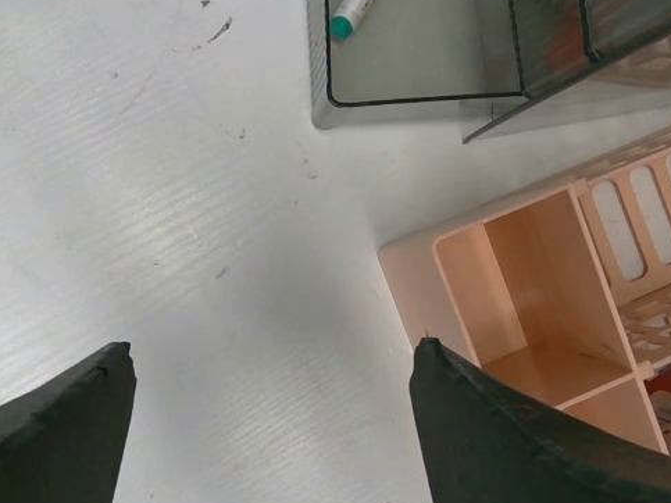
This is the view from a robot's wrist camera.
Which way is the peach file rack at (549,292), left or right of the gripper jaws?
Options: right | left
right
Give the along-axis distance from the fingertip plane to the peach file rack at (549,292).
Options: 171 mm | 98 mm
98 mm
